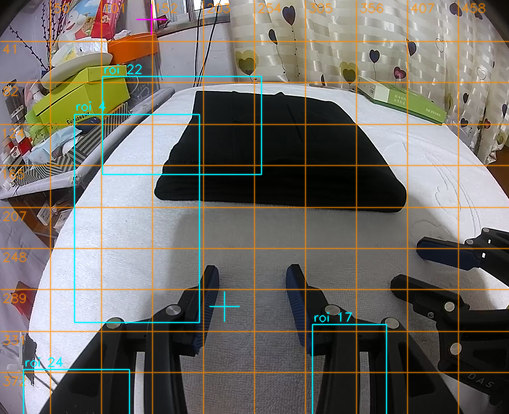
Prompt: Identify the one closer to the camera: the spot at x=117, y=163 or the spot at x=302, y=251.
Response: The spot at x=302, y=251

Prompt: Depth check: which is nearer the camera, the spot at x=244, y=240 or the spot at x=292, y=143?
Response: The spot at x=244, y=240

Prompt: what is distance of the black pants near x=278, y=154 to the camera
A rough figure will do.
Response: 152 mm

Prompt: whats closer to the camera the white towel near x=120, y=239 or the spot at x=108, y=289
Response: The spot at x=108, y=289

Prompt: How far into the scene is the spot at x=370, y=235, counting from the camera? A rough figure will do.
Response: 139 mm

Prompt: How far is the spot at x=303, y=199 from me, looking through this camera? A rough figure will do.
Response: 155 mm

